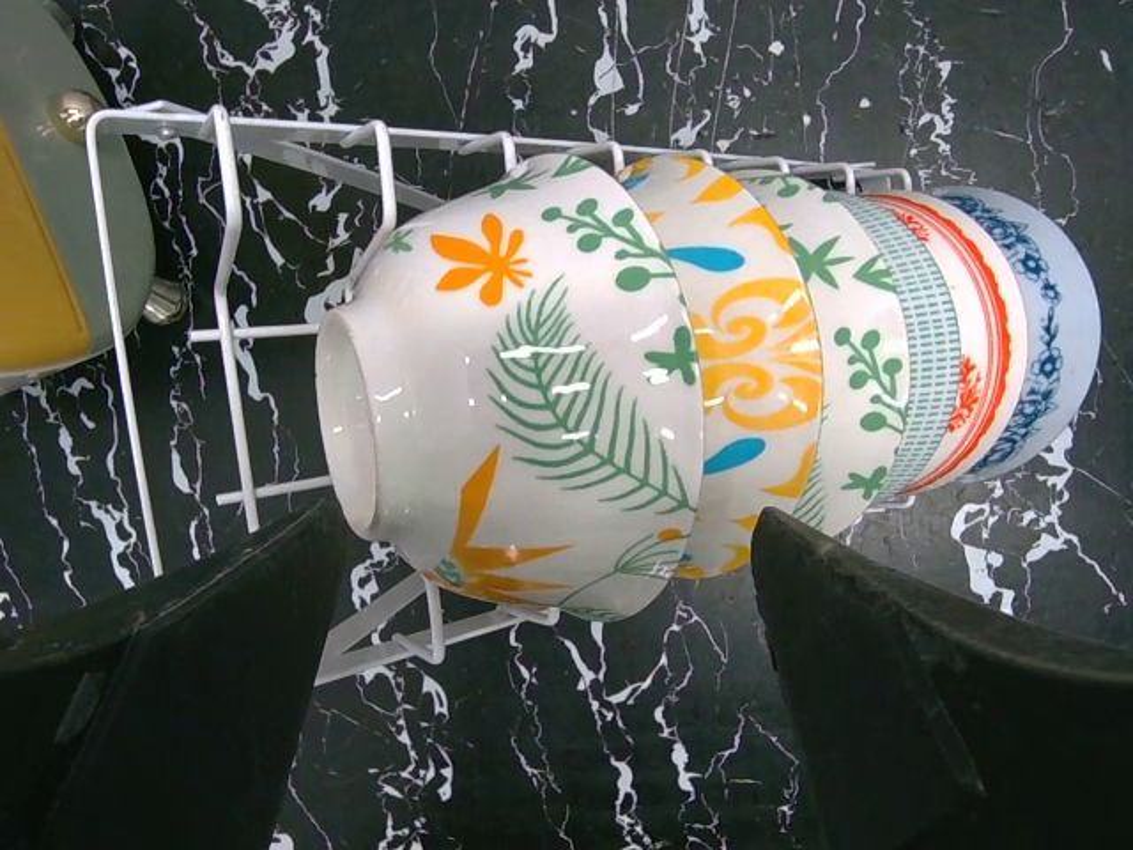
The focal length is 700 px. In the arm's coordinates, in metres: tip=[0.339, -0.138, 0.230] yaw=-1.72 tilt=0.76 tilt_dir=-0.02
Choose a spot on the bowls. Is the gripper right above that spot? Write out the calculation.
Bowls: at (832, 337)
Where the gripper would land: (545, 517)
Offset right in the picture ≈ 0.066 m
Offset up in the picture ≈ 0.039 m
Picture right, in the arm's axes = (cos(yaw), sin(yaw)) = (cos(-1.72), sin(-1.72)) = (-0.149, -0.989)
Picture up, in the arm's axes = (-sin(yaw), cos(yaw)) = (0.989, -0.149)
Move = offset right · picture right + offset up · picture up = 0.066 · (-0.149, -0.989) + 0.039 · (0.989, -0.149) = (0.029, -0.071) m
New position = tip + move = (0.339, -0.138) + (0.029, -0.071) = (0.368, -0.209) m
Distance to move = √(0.029² + (-0.071)²) = 0.077 m
Lined up (within 0.02 m)? 0.077 ≥ 0.02, so no
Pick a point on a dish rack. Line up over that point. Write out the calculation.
Dish rack: at (229, 333)
Where the gripper would land: (545, 517)
Offset right in the picture ≈ -0.095 m
Offset up in the picture ≈ 0.040 m
Picture right, in the arm's axes = (cos(yaw), sin(yaw)) = (cos(-1.72), sin(-1.72)) = (-0.149, -0.989)
Picture up, in the arm's axes = (-sin(yaw), cos(yaw)) = (0.989, -0.149)
Move = offset right · picture right + offset up · picture up = -0.095 · (-0.149, -0.989) + 0.040 · (0.989, -0.149) = (0.054, 0.088) m
New position = tip + move = (0.339, -0.138) + (0.054, 0.088) = (0.393, -0.050) m
Distance to move = √(0.054² + 0.088²) = 0.103 m
Lined up before the move (within 0.02 m)? 0.103 ≥ 0.02, so no
